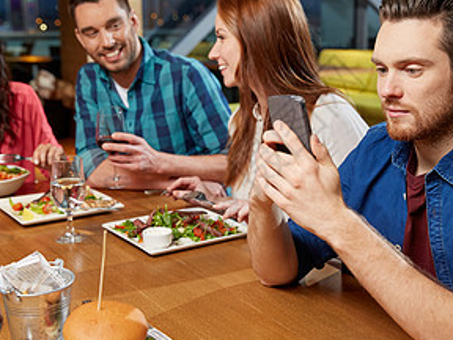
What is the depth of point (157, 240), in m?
1.53
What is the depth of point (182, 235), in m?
1.60
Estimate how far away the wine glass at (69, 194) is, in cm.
159.1
